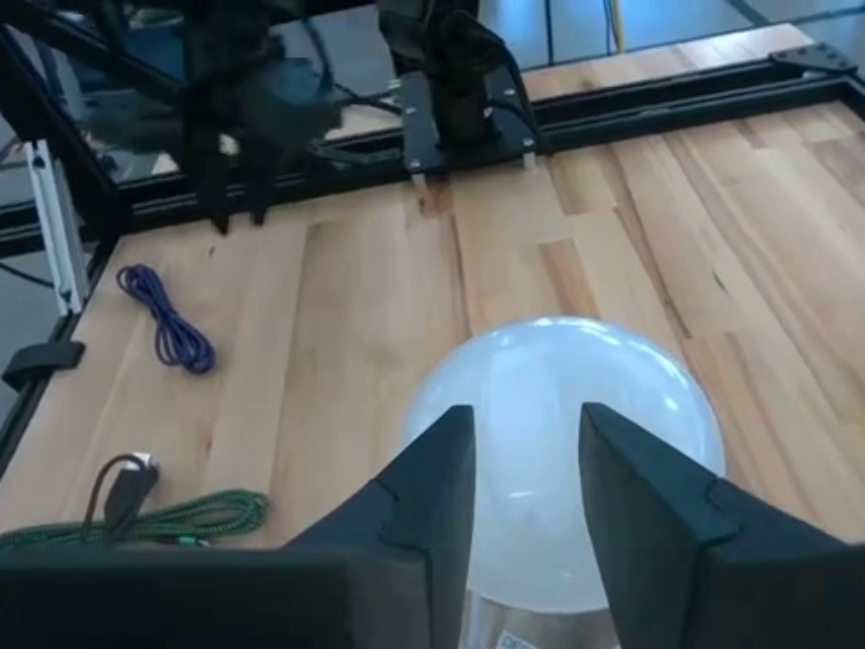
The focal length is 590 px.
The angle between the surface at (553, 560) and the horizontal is 37 degrees.
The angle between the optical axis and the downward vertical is 44 degrees.
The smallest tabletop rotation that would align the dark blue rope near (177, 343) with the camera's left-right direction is 51 degrees.
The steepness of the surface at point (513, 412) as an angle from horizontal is 5 degrees.
